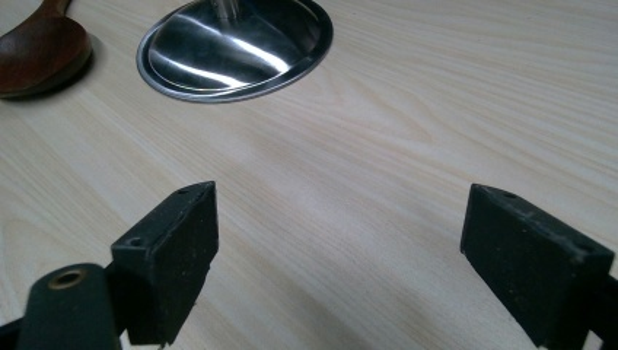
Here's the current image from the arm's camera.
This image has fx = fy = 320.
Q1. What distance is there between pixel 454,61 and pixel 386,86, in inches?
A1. 2.0 in.

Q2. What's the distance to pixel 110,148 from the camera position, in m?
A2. 0.186 m.

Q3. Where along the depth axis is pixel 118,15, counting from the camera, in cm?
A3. 27.5 cm.

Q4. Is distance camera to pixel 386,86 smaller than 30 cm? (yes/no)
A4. Yes.

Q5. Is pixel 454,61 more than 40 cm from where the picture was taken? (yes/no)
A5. No.

